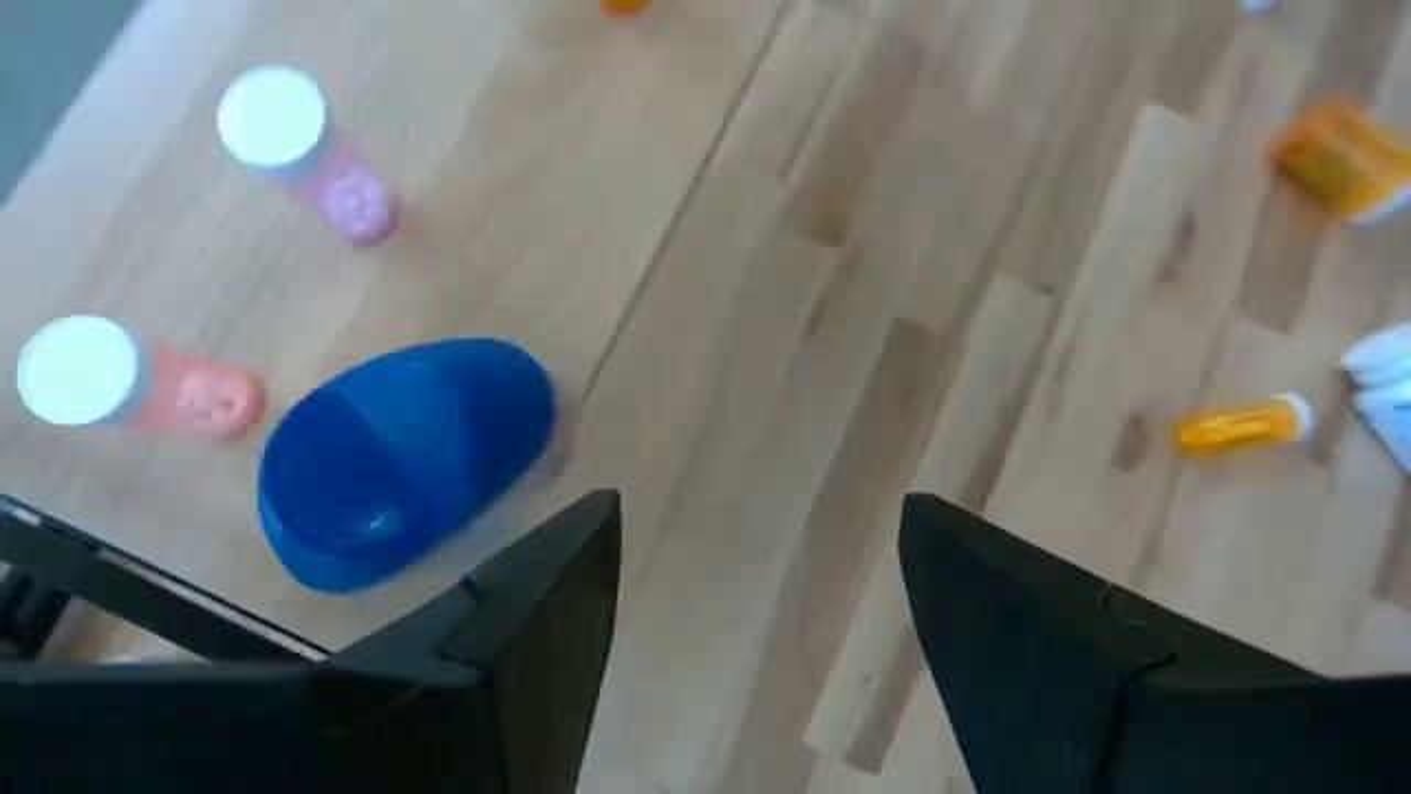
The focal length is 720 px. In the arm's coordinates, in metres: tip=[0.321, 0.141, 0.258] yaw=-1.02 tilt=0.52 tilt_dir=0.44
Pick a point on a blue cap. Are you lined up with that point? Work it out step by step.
Blue cap: at (408, 459)
Going straight down, the gripper lands at: (700, 526)
Offset right in the image ≈ -0.070 m
Offset up in the image ≈ 0.014 m
Image right, in the arm's axes = (cos(yaw), sin(yaw)) = (cos(-1.02), sin(-1.02)) = (0.523, -0.852)
Image up, in the arm's axes = (-sin(yaw), cos(yaw)) = (0.852, 0.523)
Move = offset right × image right + offset up × image up = -0.070 × (0.523, -0.852) + 0.014 × (0.852, 0.523) = (-0.025, 0.067) m
New position = tip + move = (0.321, 0.141) + (-0.025, 0.067) = (0.296, 0.208) m
Length of the move = √((-0.025)² + 0.067²) = 0.072 m
Lined up (within 0.02 m)? 0.072 ≥ 0.02, so no
